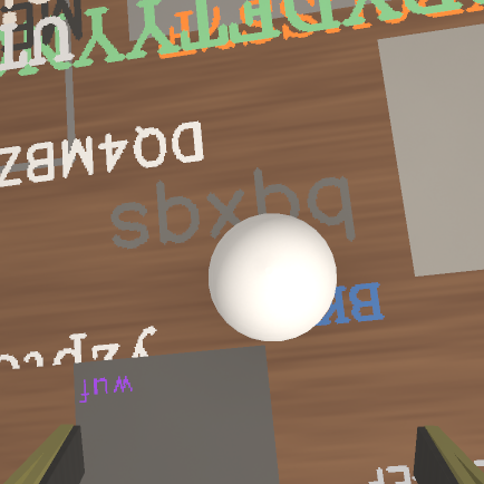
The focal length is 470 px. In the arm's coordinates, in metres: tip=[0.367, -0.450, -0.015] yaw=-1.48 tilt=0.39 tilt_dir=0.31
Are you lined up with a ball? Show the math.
Ball: at (272, 277)
Going straight down, the gripper lands at: (265, 397)
Error right in the image ≈ 0.005 m
Error up in the image ≈ 0.041 m
Image right, in the arm's axes = (cos(yaw), sin(yaw)) = (cos(-1.48), sin(-1.48)) = (0.091, -0.996)
Image up, in the arm's axes = (-sin(yaw), cos(yaw)) = (0.996, 0.091)
Move = error right × image right + error up × image up = 0.005 × (0.091, -0.996) + 0.041 × (0.996, 0.091) = (0.041, -0.001) m
Target = tip + move = (0.367, -0.450) + (0.041, -0.001) = (0.408, -0.451) m
Length of the move = √(0.041² + (-0.001)²) = 0.041 m
Lined up (within 0.02 m)? 0.041 ≥ 0.02, so no
